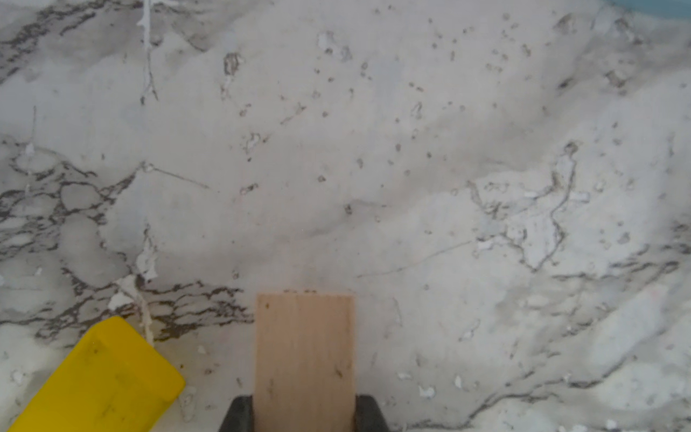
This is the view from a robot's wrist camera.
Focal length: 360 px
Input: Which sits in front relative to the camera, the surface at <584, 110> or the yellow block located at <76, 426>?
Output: yellow block located at <76, 426>
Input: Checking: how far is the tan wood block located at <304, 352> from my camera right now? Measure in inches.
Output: 3.2
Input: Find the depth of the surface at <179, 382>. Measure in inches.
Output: 4.0
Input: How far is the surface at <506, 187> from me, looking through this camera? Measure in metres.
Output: 0.121
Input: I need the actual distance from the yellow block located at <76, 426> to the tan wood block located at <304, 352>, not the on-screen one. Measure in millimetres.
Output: 67
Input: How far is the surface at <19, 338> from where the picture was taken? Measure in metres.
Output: 0.103
